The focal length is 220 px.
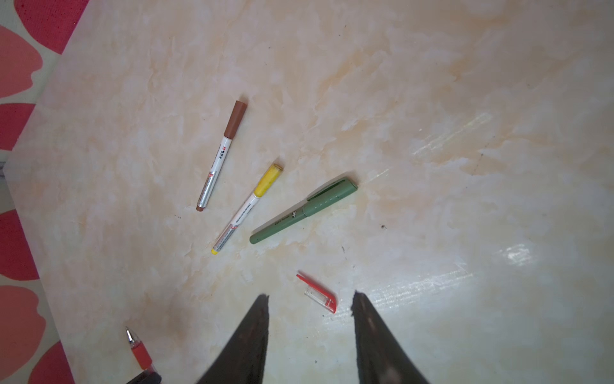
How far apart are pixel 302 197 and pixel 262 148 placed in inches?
2.76

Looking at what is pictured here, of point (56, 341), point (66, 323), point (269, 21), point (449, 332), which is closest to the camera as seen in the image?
point (449, 332)

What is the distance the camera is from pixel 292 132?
0.227 metres

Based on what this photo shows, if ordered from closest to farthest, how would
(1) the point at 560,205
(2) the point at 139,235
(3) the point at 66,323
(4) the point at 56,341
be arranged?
(1) the point at 560,205 < (2) the point at 139,235 < (3) the point at 66,323 < (4) the point at 56,341

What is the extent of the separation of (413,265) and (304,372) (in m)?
0.176

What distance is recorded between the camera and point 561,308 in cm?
15.7

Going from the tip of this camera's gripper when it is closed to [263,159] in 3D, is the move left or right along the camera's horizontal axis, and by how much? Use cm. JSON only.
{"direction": "left", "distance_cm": 5.2}

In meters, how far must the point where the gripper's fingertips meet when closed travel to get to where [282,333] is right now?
0.202

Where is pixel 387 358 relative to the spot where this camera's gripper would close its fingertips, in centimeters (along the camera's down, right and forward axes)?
(-0.4, 2.3, -3.4)

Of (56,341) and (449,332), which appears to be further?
(56,341)

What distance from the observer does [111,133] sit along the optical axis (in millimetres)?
350

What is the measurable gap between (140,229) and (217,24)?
0.308 m

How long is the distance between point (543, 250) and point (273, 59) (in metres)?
0.279

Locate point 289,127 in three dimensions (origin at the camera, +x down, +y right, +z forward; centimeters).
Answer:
(-5.5, -2.1, 22.7)

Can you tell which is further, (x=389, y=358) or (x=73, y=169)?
(x=73, y=169)

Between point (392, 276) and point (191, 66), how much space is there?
0.323 metres

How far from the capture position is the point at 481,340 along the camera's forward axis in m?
0.179

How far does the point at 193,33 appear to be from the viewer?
266 mm

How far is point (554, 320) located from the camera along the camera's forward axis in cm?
16.0

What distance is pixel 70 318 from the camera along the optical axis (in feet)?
1.533

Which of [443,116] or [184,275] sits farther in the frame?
[184,275]

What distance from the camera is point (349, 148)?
0.205m

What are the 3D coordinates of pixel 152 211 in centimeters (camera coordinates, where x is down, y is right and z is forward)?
(4.1, -24.1, 32.8)

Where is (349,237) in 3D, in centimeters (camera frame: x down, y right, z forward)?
(5.1, 3.9, 21.3)

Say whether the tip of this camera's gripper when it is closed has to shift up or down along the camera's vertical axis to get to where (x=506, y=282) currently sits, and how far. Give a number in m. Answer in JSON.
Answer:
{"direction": "down", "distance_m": 0.023}

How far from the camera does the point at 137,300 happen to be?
0.364 metres

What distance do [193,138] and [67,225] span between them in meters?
0.396
